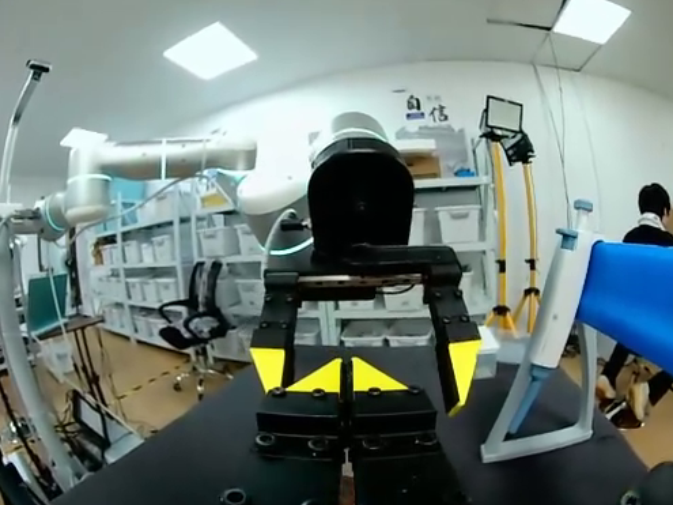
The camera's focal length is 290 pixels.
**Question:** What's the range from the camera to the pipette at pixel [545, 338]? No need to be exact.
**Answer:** Looks like 18 centimeters.

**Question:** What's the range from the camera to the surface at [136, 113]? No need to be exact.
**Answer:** Looks like 244 centimeters.

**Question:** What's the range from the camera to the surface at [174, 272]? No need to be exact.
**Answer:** Looks like 270 centimeters.

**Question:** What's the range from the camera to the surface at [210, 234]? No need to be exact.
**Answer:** Looks like 216 centimeters.

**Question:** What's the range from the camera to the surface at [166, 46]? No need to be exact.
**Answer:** Looks like 154 centimeters.

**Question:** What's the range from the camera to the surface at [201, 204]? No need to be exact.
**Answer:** Looks like 235 centimeters.

